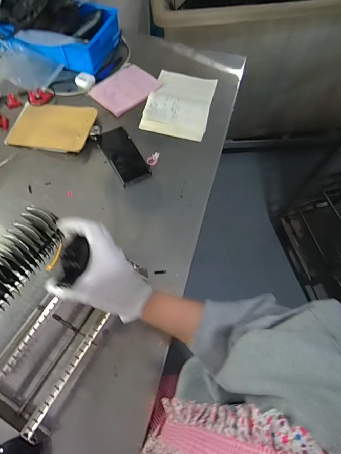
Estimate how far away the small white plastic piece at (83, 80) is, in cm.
81.8
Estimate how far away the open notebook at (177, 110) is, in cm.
79.8
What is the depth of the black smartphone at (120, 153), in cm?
72.5
